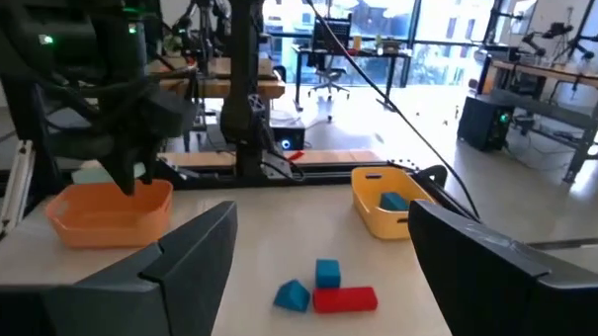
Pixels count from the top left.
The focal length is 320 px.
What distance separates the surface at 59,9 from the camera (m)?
Approximately 0.272 m.
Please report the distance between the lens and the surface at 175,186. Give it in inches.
Approximately 23.8 in.
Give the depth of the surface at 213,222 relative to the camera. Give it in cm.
Approximately 8.6 cm.
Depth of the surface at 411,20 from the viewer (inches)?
Approximately 162.0 in.
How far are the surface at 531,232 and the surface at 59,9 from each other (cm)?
Approximately 256.6 cm.
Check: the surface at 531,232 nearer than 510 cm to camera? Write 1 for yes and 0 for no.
1
